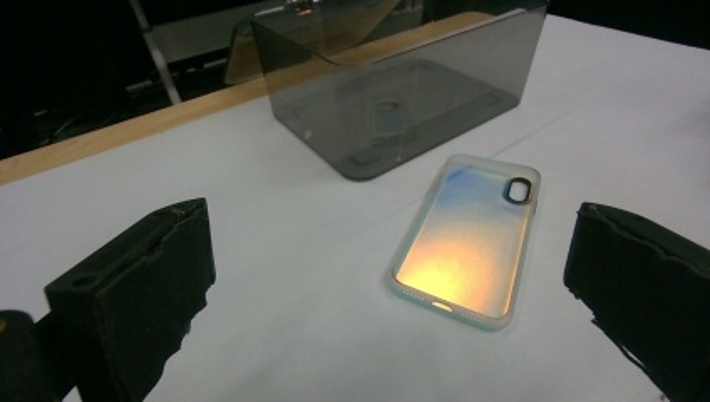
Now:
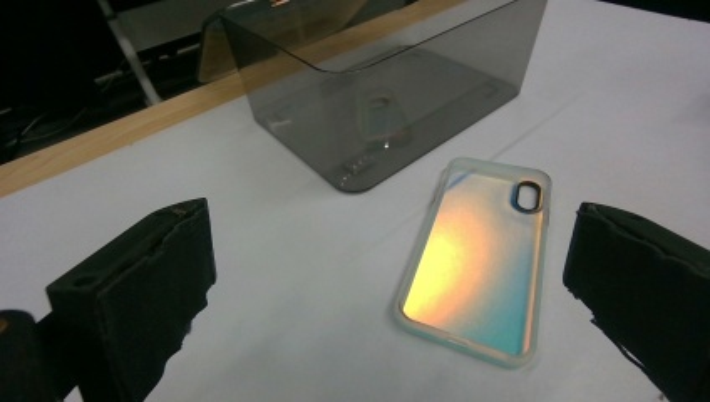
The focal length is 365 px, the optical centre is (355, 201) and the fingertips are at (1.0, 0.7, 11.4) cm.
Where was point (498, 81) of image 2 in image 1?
[500, 92]
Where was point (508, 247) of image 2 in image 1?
[496, 231]
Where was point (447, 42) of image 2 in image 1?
[452, 54]
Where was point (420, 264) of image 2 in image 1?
[415, 241]
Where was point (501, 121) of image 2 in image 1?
[501, 127]
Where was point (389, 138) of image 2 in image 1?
[395, 135]
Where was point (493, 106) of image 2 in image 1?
[494, 113]
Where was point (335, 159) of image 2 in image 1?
[344, 152]
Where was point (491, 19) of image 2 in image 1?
[491, 33]
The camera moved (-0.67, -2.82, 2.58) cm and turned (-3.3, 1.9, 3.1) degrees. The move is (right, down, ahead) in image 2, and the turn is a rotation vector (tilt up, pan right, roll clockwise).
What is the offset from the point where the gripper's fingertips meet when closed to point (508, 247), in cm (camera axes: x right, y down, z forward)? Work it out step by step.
Match in image 1: (496, 231)
Lens distortion: small
Corrected for the turn = (496, 231) rotated by (3.3, -1.9, -3.1) degrees = (483, 202)
Parallax in y = 202 - 247 = -45 px
Pixels from centre = 202 - 201 = 1 px
Depth = (focal length * move down - pixels from centre * move ahead) / parallax = (365 * (-2.82) - 1 * 2.58) / (-45) = (-1029.3 - 2.58) / (-45) = -1031.88 / (-45) = 22.9 cm
Right of the camera = (x - centre x) * depth / focal length = (508 - 355) * 22.9 / 365 = 9.6 cm
Down from the camera = (y - centre y) * depth / focal length = (247 - 201) * 22.9 / 365 = 2.9 cm
From the fingertips = (right, down, depth) - fingertips = (9.6, 2.9, 22.9) - (1.0, 0.7, 11.4) = (8.6, 2.2, 11.5) cm
Would the fingertips close on that exact spot? no
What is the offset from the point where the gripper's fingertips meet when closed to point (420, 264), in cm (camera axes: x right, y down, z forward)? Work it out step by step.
Match in image 1: (415, 241)
Lens distortion: small
Corrected for the turn = (415, 241) rotated by (3.3, -1.9, -3.1) degrees = (404, 217)
Parallax in y = 217 - 264 = -47 px
Pixels from centre = 217 - 201 = 16 px
Depth = (focal length * move down - pixels from centre * move ahead) / parallax = (365 * (-2.82) - 16 * 2.58) / (-47) = (-1029.3 - 41.28) / (-47) = -1070.58 / (-47) = 22.8 cm
Right of the camera = (x - centre x) * depth / focal length = (420 - 355) * 22.8 / 365 = 4.1 cm
Down from the camera = (y - centre y) * depth / focal length = (264 - 201) * 22.8 / 365 = 3.9 cm
From the fingertips = (right, down, depth) - fingertips = (4.1, 3.9, 22.8) - (1.0, 0.7, 11.4) = (3.1, 3.2, 11.4) cm
Would the fingertips close on that exact spot? no
